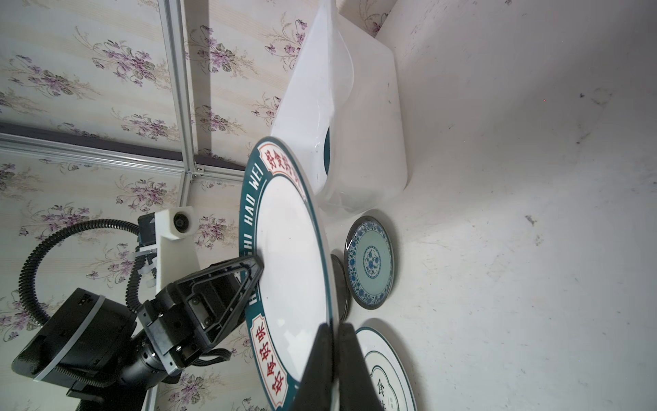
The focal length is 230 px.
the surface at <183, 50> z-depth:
19.2 inches
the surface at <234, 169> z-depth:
37.1 inches
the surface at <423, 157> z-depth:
13.3 inches
